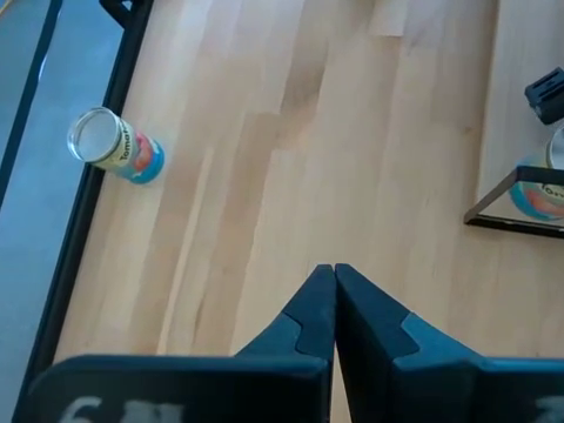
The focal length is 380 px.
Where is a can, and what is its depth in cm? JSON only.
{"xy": [107, 145], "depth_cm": 43.9}
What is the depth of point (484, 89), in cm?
45.0
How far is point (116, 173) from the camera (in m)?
0.485
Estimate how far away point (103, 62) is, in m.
1.661
